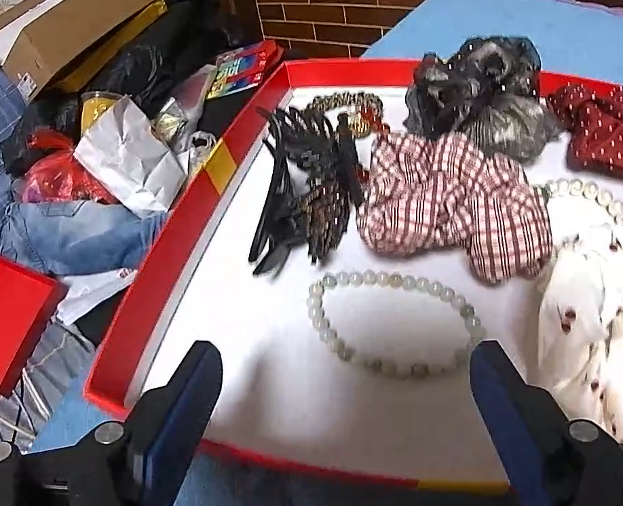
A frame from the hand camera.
**Question:** Please report the distance between the lens and the spot at 606,36. Use millimeters. Leave out the unit.
**Answer:** 375

**Question:** How far does the camera sit from the spot at 114,346? Use millimeters. Leave out the unit.
**Answer:** 143

**Question:** Order the spot at 604,264 and the spot at 343,407 by distance to the camera: which is closest?
**Answer:** spot at 604,264

**Question:** Straight-line distance, the spot at 604,264 to the spot at 343,407? Use millimeters. Leave out the unit.
**Answer:** 103

